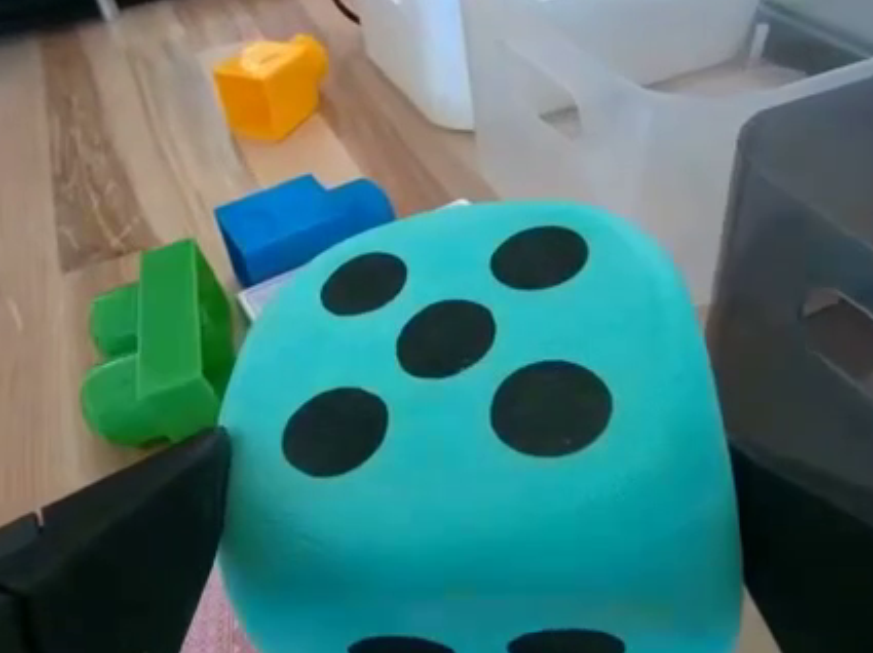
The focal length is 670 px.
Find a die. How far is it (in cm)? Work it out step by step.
Location: (477, 475)
Opposite edges: (233, 457), (728, 457)
Apparent size = 728 − 233 = 495 px
Actual size ≈ 7.4 cm
Depth = focal length × actual size / apparent size = 670 × 7.4 / 495 = 10.0 cm
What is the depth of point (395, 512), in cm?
9.7
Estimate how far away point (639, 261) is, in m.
0.109
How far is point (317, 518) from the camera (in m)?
0.100
